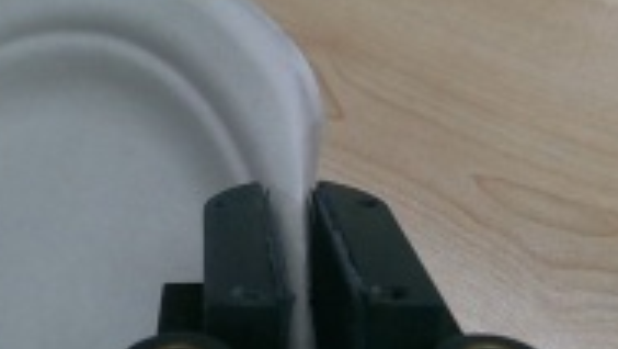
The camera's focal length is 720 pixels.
<question>From the viewpoint of this shot, is the plate @ 24,304 under 0.06 meters away?</question>
<answer>no</answer>
<question>What's the distance to the surface at 14,330 from the camera position (m)? Tell me briefly.</question>
<answer>0.145 meters.</answer>
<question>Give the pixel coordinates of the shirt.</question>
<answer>I can't see the shirt here.</answer>
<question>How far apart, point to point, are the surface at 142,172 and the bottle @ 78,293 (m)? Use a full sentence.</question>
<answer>I'd need a view that shows the bottle, and this one doesn't.</answer>
